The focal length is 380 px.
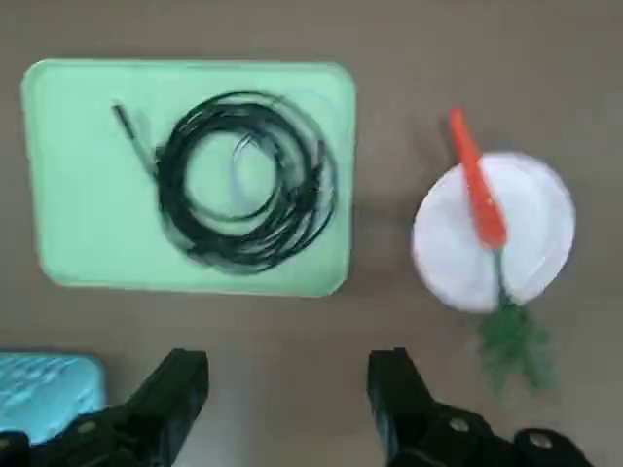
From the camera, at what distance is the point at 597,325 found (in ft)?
1.53

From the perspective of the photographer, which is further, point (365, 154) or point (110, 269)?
point (110, 269)

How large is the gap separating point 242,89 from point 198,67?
0.06 metres

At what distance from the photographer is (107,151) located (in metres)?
0.44

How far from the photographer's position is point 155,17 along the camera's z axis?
0.41 metres

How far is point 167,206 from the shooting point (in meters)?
0.45

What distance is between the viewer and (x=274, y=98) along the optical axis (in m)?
0.43

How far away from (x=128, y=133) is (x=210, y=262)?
0.17 metres

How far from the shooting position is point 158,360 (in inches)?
19.40

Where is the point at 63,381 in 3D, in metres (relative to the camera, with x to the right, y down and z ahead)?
(-0.293, 0.169, 0.436)

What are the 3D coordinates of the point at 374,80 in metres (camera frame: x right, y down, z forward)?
(0.067, -0.177, 0.421)

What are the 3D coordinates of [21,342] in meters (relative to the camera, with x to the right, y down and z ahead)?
(-0.387, 0.140, 0.494)

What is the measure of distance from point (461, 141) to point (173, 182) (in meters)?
0.33

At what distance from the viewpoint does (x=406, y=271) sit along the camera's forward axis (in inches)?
18.13

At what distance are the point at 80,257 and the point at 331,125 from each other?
0.35 metres

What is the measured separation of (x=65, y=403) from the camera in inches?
16.61

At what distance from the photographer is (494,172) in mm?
427

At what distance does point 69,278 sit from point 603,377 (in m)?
0.69

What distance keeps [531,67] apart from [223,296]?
44.4 centimetres

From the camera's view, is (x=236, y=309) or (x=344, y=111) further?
(x=236, y=309)

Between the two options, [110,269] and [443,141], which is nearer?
[443,141]
